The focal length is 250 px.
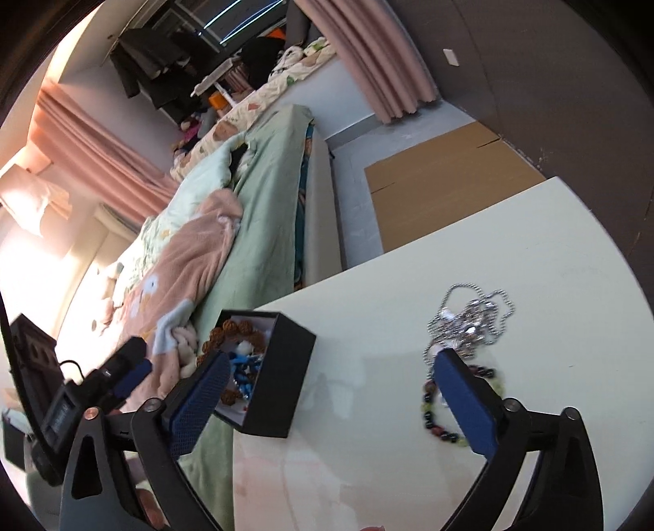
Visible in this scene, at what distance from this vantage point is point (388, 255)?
10.28 inches

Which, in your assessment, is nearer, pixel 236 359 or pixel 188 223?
pixel 236 359

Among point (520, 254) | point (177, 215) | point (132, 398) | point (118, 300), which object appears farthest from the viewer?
point (118, 300)

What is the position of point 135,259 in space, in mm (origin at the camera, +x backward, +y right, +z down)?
(-1070, -1061, -121)

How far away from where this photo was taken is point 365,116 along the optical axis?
4.511 ft

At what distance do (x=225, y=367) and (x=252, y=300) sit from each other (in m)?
0.30

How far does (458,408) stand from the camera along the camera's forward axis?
3.01 inches

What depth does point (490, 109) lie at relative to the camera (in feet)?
2.35

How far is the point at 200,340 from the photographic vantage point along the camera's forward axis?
0.39m

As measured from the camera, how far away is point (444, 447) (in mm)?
139

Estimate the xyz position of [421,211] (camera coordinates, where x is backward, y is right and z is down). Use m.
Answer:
(-0.861, 0.333, -0.257)

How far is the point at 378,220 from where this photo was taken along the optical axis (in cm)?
96.0

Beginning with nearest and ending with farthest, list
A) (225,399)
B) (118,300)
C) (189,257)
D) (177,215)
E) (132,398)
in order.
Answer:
(225,399) → (132,398) → (189,257) → (177,215) → (118,300)

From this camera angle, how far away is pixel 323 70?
1.10 meters

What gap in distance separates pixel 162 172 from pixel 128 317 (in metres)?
1.60

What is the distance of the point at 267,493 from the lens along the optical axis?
7.22 inches

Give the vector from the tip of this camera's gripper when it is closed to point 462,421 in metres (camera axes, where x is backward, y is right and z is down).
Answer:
(0.058, 0.046, 0.014)

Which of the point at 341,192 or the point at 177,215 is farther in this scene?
the point at 341,192

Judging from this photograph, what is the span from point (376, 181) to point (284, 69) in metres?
1.05

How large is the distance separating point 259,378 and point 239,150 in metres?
0.88

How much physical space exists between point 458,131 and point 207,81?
61.71 inches

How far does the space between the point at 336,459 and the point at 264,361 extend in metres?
0.11

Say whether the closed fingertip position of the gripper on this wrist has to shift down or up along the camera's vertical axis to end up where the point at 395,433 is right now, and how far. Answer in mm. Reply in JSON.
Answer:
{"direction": "down", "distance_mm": 82}

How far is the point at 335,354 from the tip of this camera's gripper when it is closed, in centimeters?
11.3

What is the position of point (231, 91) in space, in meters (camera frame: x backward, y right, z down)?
(-1.646, -0.881, -1.698)

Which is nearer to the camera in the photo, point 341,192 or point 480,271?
point 480,271

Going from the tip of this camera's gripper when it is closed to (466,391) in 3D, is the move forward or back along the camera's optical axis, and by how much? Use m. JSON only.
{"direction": "back", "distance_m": 0.056}
